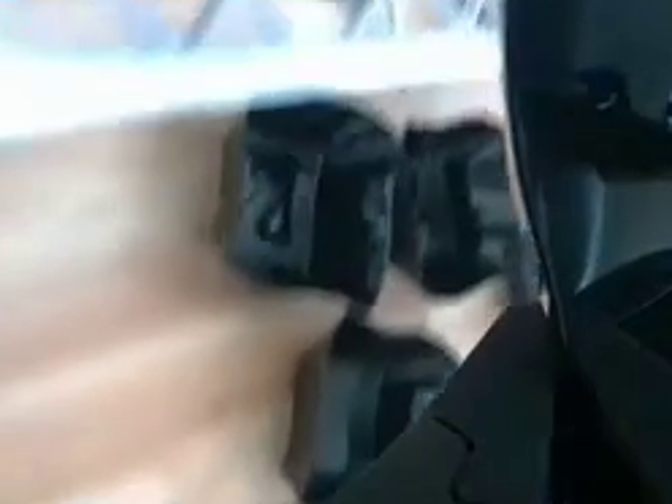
**Question:** What depth would a depth sensor at the camera report for point 104,451? (Unit: mm) Just the number.
**Answer:** 334

**Question:** Which of the two, point 174,88 or point 17,472, is further from the camera?
**Answer:** point 174,88

**Question:** How far away does point 82,31 sit from the point where this was shot? (Unit: mm) Just the number.
**Answer:** 336

